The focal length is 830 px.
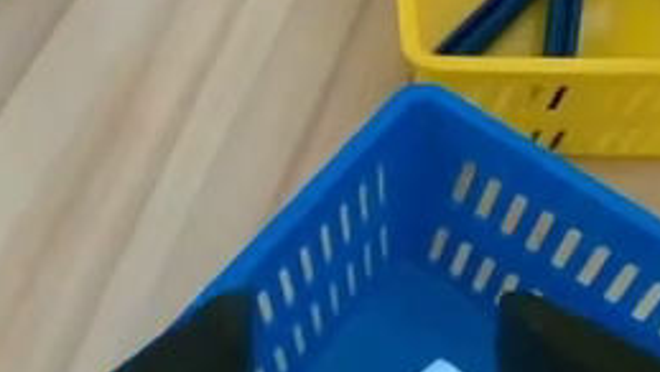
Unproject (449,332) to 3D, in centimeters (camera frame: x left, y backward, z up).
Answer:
(-3.1, -21.8, -3.9)

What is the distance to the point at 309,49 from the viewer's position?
0.273 m

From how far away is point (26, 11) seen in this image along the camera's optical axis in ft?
0.913

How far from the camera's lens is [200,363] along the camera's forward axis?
0.270 ft

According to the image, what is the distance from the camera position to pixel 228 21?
279 mm

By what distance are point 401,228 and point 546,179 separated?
0.152 feet

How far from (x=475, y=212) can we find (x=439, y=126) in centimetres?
2.5

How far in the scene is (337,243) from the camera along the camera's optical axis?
19.3cm

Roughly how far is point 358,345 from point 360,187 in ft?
0.159

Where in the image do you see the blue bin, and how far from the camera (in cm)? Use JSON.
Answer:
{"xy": [602, 276], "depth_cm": 18.9}

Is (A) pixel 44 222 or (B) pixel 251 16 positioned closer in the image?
(A) pixel 44 222

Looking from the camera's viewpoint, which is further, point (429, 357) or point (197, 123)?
point (197, 123)

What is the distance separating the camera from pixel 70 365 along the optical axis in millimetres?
212

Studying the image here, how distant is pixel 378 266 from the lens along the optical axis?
0.220 meters

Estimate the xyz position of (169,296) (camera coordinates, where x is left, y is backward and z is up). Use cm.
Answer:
(4.4, -22.4, -3.0)

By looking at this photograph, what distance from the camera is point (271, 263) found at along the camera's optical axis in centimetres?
17.1

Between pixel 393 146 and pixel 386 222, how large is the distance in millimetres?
27

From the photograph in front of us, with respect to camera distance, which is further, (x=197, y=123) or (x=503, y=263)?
(x=197, y=123)
